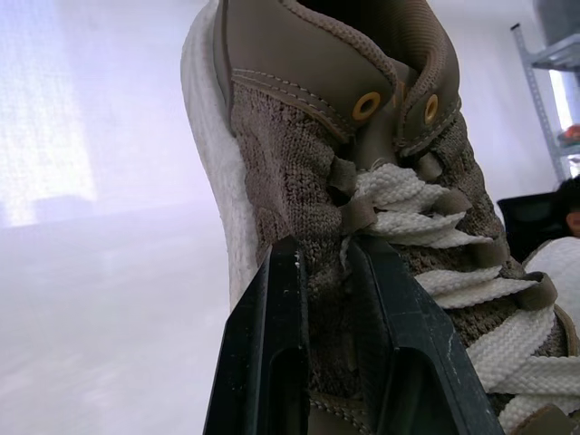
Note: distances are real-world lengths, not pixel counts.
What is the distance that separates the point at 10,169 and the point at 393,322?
583 mm

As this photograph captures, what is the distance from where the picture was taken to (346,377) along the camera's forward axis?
0.086 meters

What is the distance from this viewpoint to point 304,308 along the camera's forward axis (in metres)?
0.068

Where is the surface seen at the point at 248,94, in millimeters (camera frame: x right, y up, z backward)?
(-13, 36, -104)

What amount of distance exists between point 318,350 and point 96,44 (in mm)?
633

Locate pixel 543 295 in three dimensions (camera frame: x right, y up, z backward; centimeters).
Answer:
(6.5, -2.0, -9.2)

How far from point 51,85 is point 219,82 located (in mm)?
534

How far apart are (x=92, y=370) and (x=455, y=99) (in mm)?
535

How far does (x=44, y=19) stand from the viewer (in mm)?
526

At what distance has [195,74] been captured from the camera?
0.444 ft

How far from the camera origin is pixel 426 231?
0.094m

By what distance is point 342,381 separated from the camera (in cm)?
8.7

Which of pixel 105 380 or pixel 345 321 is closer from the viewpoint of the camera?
pixel 345 321

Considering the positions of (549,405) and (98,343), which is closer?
(549,405)

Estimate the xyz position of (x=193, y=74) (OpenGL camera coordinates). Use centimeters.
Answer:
(-3.8, 5.5, -13.7)

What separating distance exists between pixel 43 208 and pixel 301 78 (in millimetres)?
524

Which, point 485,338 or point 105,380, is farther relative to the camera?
point 105,380

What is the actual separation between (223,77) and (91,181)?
0.477m

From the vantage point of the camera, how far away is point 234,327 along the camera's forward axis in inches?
2.65

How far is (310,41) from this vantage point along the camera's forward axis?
0.086 metres

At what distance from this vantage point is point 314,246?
90 millimetres
